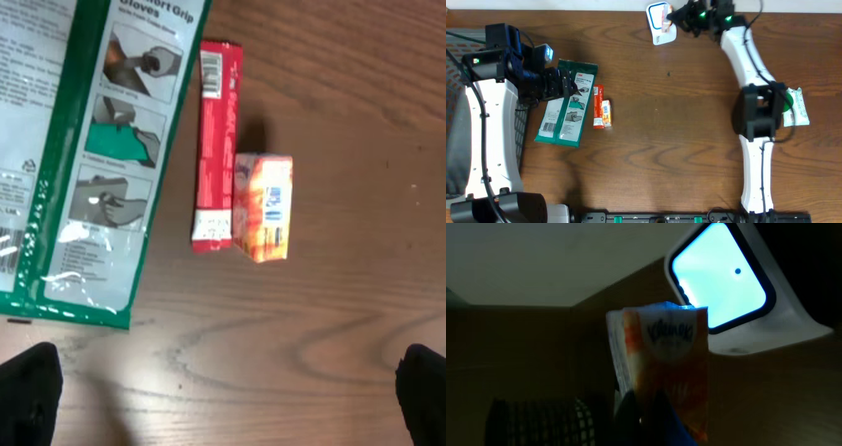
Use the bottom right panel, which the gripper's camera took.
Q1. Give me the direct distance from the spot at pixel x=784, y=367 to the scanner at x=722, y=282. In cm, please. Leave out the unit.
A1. 10.4

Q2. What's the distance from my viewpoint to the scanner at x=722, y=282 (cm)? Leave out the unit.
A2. 15.4

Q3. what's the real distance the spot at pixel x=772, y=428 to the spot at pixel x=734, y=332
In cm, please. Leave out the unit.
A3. 11.5

